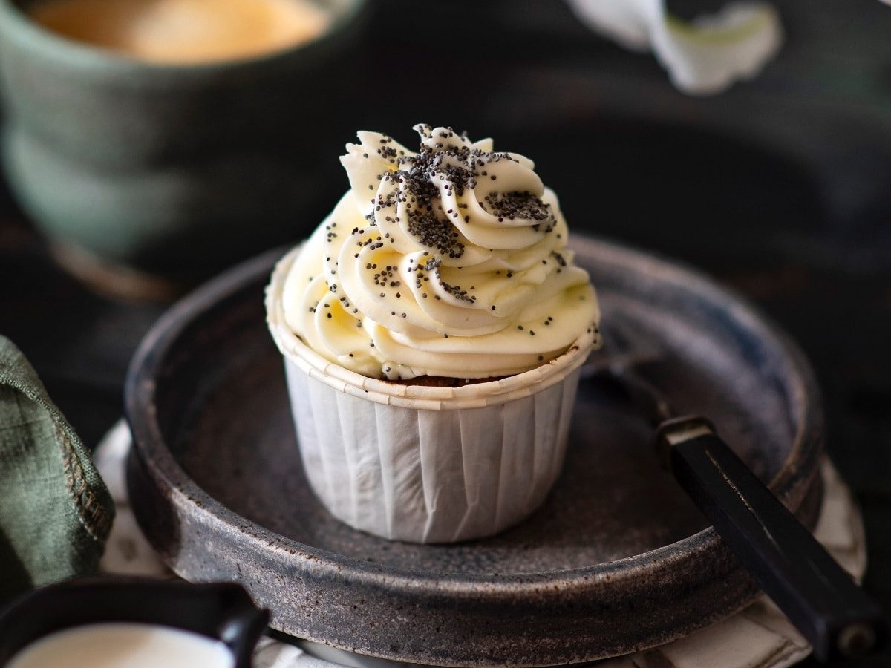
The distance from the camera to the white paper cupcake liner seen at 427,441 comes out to 30.0 centimeters.
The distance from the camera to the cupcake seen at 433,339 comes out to 29.6 centimeters.
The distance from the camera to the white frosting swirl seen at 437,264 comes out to 29.4 centimeters.
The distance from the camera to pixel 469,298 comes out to 29.4 centimeters.
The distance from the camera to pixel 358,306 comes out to 29.4 centimeters.
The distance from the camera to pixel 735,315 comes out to 36.4 centimeters.
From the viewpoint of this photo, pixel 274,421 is 35.9 centimeters away.
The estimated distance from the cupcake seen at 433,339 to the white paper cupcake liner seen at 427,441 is 2.1 centimeters.
